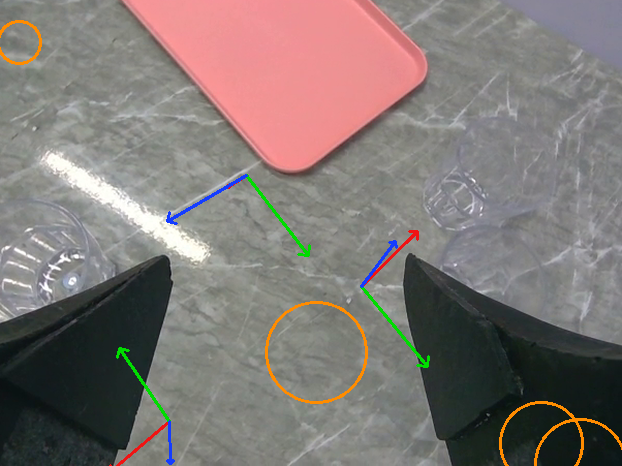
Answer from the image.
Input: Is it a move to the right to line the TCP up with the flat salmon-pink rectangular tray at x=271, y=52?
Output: no
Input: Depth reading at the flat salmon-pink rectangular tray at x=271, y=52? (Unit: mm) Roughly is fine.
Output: 429 mm
